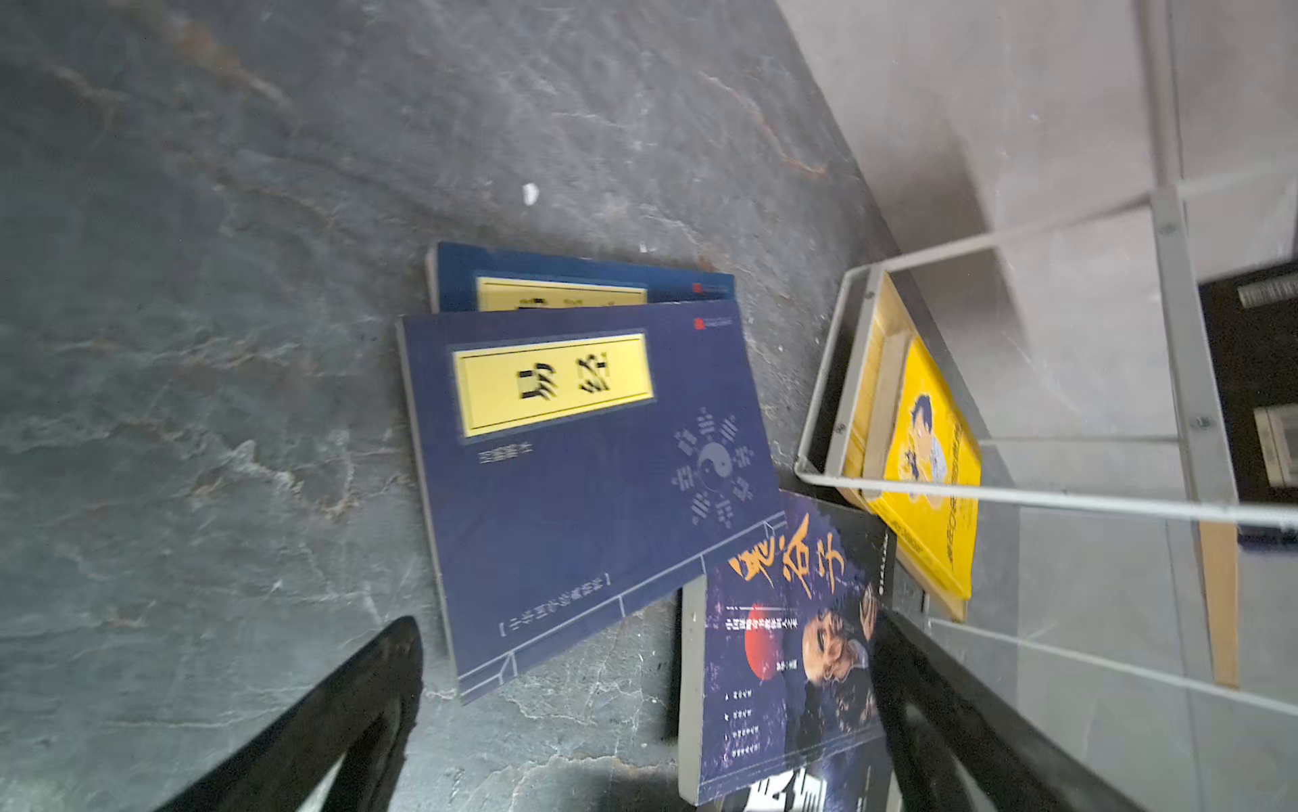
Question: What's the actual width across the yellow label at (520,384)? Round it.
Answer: Roughly 3 cm.

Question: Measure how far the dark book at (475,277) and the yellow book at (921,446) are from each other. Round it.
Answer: Roughly 37 cm.

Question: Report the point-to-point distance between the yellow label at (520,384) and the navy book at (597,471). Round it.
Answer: Roughly 5 cm.

